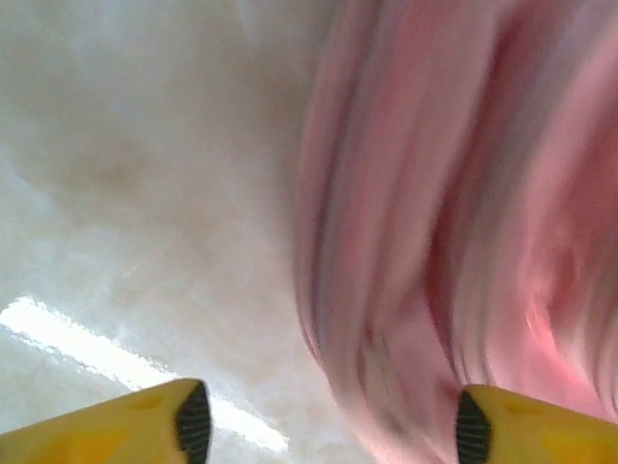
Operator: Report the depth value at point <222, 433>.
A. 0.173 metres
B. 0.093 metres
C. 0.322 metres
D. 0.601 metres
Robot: A.
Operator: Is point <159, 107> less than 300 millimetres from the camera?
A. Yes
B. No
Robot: A.
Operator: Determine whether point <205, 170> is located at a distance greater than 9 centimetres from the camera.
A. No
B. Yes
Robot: B.
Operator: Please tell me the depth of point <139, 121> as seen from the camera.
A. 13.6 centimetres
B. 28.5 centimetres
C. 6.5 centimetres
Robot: A.
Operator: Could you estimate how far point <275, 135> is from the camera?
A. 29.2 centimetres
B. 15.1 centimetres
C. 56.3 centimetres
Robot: B.
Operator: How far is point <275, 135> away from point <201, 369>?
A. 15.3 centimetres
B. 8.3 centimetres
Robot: B.
